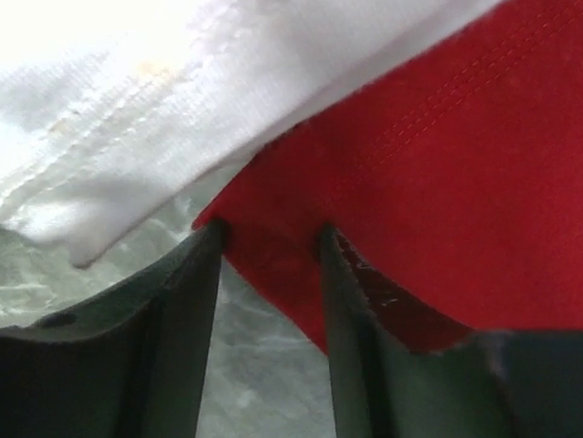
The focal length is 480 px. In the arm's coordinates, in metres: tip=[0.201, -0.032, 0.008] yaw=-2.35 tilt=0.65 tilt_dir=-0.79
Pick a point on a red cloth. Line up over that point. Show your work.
Red cloth: at (501, 174)
Where the gripper would land: (269, 234)
Offset right in the picture ~ 0.067 m
Offset up in the picture ~ 0.022 m
Picture right, in the arm's axes = (cos(yaw), sin(yaw)) = (cos(-2.35), sin(-2.35)) = (-0.703, -0.711)
Picture up, in the arm's axes = (-sin(yaw), cos(yaw)) = (0.711, -0.703)
Move = offset right * picture right + offset up * picture up = 0.067 * (-0.703, -0.711) + 0.022 * (0.711, -0.703) = (-0.031, -0.063) m
Target = tip + move = (0.201, -0.032) + (-0.031, -0.063) = (0.170, -0.095) m
Distance to move = sqrt((-0.031)**2 + (-0.063)**2) = 0.070 m
Lined up before moving (within 0.02 m)? 0.070 >= 0.02, so no
